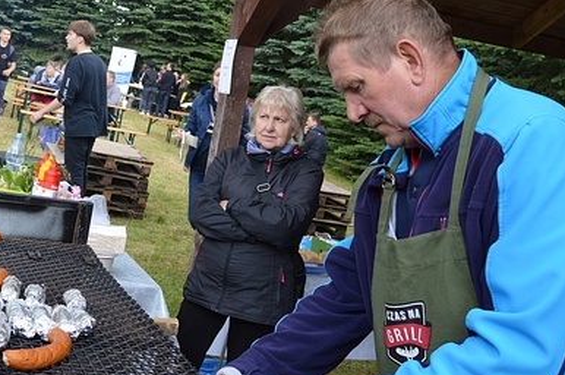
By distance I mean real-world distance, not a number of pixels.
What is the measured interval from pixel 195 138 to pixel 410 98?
9802mm

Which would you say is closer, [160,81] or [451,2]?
[451,2]

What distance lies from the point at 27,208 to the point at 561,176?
2.68 meters

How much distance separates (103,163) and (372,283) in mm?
9058

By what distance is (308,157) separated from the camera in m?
4.61

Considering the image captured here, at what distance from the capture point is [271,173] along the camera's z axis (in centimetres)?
454

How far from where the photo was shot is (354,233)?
2.38 m

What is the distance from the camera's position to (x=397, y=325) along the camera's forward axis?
80.1 inches

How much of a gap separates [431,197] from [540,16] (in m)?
7.27

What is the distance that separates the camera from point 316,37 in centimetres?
212

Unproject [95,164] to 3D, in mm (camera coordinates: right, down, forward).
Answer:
(-2609, -310, 10738)

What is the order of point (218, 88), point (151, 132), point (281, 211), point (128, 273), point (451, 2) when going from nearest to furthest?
point (281, 211), point (128, 273), point (218, 88), point (451, 2), point (151, 132)

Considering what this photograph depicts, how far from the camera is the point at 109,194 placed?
35.3 ft

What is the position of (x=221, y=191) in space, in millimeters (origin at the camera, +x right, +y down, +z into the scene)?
(-358, 21, 4593)

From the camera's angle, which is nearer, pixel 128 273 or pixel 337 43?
pixel 337 43

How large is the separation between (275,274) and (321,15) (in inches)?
99.3

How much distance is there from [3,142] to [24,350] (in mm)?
13112

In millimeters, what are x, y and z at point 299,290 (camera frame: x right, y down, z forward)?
(89, 588, 4596)

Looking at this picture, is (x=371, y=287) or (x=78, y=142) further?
(x=78, y=142)

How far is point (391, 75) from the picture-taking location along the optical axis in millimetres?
1951

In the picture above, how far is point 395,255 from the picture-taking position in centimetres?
199

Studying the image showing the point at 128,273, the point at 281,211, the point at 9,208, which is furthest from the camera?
the point at 128,273

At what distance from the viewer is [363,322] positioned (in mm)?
2499
